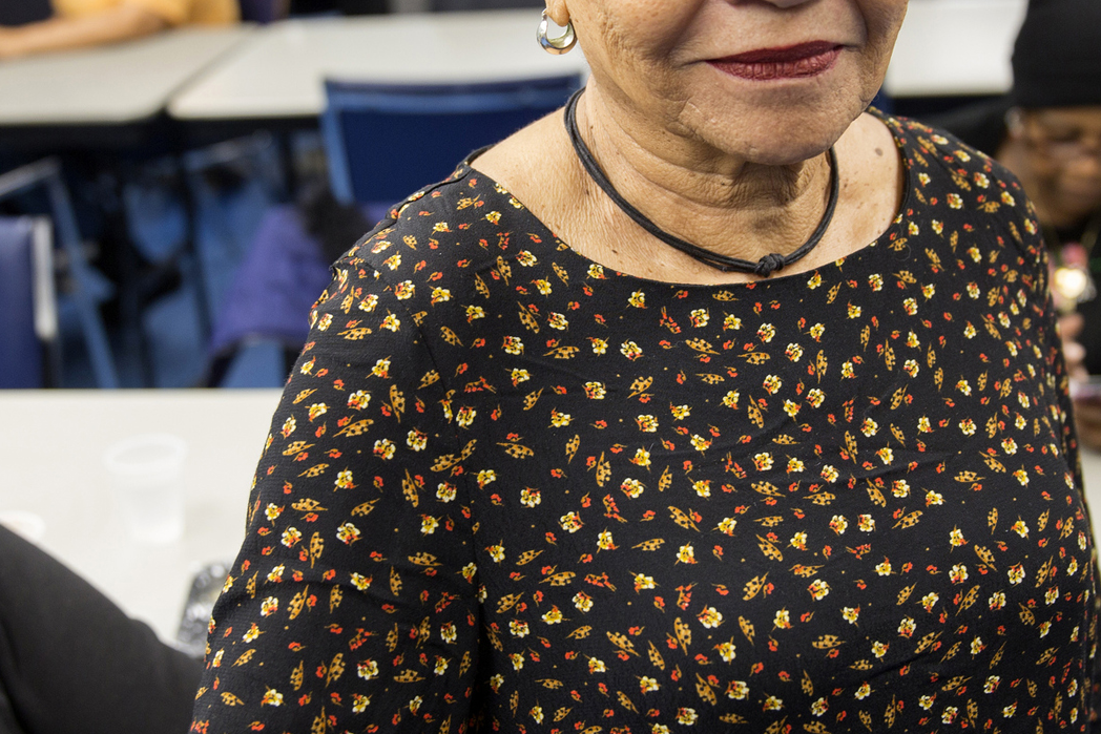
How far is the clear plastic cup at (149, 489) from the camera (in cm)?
152.4
